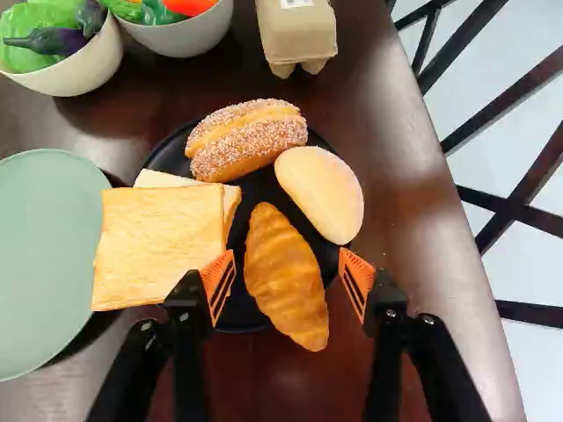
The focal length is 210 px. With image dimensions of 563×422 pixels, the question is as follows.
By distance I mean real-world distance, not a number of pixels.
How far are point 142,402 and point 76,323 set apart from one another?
17.5 cm

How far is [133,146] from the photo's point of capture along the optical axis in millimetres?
275

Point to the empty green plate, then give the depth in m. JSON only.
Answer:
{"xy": [48, 255], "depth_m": 0.225}

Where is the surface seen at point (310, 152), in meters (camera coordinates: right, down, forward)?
(0.020, -0.066, 0.203)

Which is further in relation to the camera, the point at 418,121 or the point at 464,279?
the point at 418,121

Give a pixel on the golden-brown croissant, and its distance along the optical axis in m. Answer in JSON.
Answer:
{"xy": [285, 278], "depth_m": 0.172}

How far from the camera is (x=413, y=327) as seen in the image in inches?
4.51

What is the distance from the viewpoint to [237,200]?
0.233m

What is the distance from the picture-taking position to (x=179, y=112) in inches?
11.39

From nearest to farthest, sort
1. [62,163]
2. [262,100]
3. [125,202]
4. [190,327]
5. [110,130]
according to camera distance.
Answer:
[190,327]
[125,202]
[262,100]
[62,163]
[110,130]

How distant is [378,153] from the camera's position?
0.875 ft

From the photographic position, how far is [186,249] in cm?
19.0

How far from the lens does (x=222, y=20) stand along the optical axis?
10.86 inches

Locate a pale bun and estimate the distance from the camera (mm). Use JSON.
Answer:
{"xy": [322, 192], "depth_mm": 195}

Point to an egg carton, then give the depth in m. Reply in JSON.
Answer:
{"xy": [297, 36], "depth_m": 0.251}

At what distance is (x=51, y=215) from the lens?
23.8 cm

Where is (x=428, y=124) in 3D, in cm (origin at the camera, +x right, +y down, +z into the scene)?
(18.7, -12.9, 27.9)

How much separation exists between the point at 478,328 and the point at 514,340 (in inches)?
41.79

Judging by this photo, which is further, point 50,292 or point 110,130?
point 110,130

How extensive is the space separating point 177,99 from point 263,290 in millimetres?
293

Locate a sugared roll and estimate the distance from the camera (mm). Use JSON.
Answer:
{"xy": [247, 138], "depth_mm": 207}

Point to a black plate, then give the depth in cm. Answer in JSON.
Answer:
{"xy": [249, 322], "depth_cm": 20.5}

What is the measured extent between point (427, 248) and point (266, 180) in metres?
0.200
